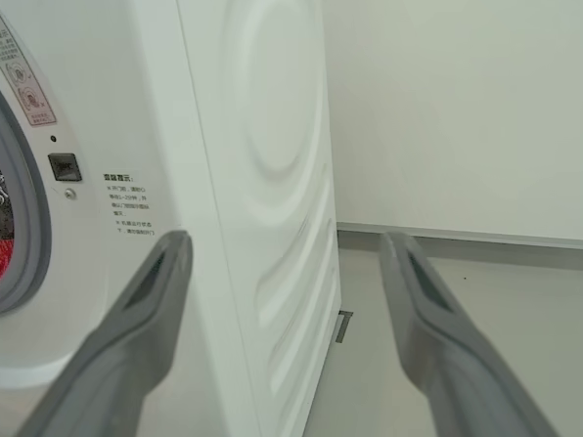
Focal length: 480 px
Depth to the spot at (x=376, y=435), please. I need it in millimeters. Approximately 693 millimeters.
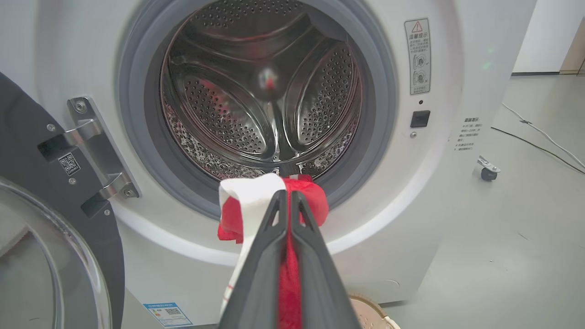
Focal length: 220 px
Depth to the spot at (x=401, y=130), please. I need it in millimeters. Approximately 312 millimeters.
